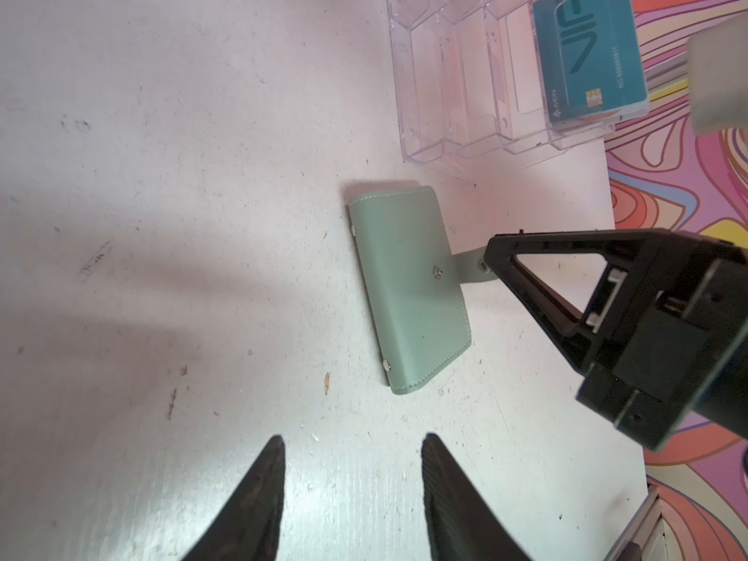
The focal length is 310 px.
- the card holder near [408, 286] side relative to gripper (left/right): right
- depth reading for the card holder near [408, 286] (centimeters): 18.4
